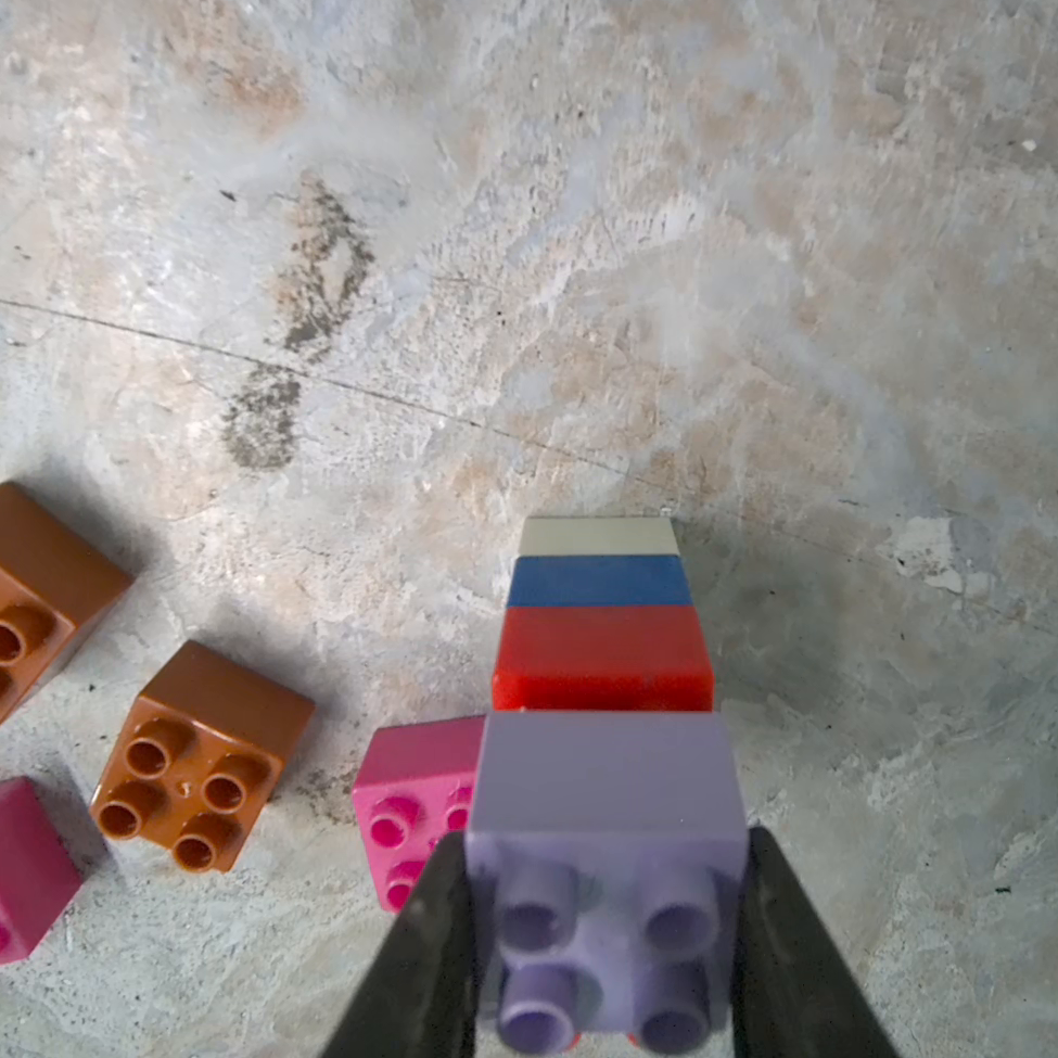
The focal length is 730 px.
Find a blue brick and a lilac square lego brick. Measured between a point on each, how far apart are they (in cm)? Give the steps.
Blue brick: at (584, 578), depth ~ 13.2 cm
Lilac square lego brick: at (606, 841), depth ~ 8.1 cm
Difference in the image plane ~ 1.9 cm
Depth difference = 13.2 - 8.1 = 5.1 cm
Straight-line distance = sqrt(difference in the image plane**2 + depth difference**2) = sqrt(1.9**2 + 5.1**2) = 5.4 cm
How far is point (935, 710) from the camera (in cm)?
17.2
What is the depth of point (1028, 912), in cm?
18.9
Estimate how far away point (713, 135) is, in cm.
13.5
